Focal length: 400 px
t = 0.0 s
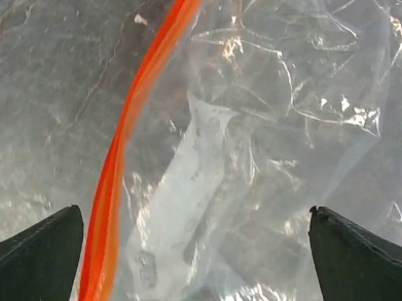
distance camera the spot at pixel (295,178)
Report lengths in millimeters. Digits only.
290
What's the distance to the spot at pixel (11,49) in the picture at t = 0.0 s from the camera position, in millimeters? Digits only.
232
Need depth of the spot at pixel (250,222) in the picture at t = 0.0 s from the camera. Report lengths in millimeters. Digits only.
291
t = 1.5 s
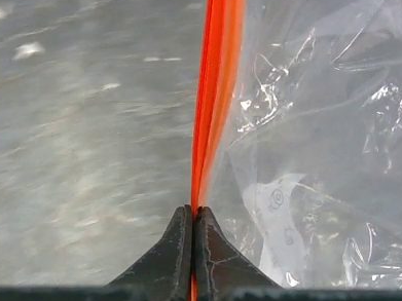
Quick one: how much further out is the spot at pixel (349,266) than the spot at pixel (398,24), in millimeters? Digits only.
32
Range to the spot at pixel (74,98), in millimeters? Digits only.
219
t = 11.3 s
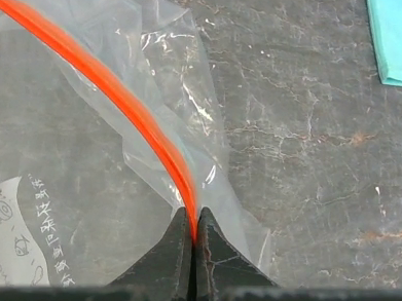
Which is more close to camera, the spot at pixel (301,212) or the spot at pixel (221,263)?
spot at pixel (221,263)
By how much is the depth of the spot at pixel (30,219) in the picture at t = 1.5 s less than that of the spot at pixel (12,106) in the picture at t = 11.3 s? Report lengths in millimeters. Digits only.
55
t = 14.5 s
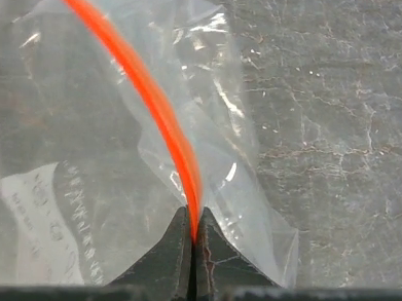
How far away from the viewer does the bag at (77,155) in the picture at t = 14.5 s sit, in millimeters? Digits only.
319
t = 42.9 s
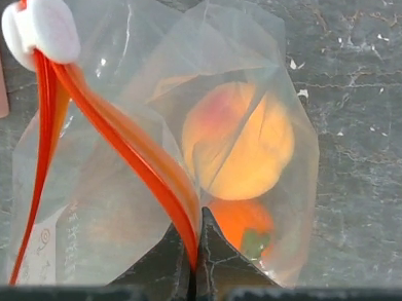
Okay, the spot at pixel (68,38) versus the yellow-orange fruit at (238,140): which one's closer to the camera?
spot at pixel (68,38)
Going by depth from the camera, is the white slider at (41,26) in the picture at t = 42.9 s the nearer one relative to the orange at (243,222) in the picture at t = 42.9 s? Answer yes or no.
Yes.
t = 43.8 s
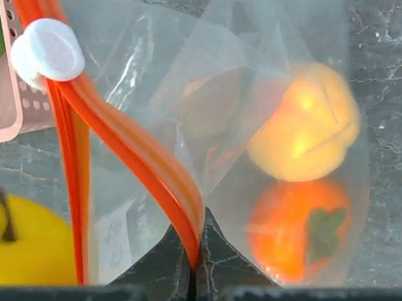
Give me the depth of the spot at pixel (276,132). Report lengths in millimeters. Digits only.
353
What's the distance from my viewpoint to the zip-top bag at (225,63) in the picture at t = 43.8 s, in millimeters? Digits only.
366
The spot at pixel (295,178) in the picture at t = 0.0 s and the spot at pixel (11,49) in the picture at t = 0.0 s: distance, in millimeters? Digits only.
202
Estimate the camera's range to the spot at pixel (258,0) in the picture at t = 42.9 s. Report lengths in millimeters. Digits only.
336
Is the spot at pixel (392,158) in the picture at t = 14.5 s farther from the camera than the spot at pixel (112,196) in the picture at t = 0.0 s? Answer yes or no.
Yes.
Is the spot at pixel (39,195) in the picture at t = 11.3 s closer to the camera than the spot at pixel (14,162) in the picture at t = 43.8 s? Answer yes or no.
Yes.
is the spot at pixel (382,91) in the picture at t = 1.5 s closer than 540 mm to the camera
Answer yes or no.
Yes.
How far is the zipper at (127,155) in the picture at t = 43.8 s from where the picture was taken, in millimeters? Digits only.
110
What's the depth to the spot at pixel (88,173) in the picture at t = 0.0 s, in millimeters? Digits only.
258
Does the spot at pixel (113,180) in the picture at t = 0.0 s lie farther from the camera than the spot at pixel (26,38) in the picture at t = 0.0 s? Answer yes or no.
No.
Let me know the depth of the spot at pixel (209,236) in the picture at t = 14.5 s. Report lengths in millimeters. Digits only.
110
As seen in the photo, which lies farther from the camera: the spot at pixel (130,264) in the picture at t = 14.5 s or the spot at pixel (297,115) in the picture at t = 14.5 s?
spot at pixel (297,115) in the picture at t = 14.5 s
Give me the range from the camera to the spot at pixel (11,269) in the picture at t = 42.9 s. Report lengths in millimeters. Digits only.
375
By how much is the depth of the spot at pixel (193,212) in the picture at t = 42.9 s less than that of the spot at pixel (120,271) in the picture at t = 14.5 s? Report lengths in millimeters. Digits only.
178
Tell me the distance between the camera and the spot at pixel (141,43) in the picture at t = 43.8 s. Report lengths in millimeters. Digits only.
374
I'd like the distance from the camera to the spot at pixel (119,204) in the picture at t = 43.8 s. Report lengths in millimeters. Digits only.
370
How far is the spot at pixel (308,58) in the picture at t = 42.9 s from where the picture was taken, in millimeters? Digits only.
335
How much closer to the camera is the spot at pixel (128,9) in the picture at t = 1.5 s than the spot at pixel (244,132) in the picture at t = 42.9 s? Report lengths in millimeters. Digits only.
150
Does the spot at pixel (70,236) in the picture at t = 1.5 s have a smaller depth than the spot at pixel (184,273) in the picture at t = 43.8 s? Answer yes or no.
No.
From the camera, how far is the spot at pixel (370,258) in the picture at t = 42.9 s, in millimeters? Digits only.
342
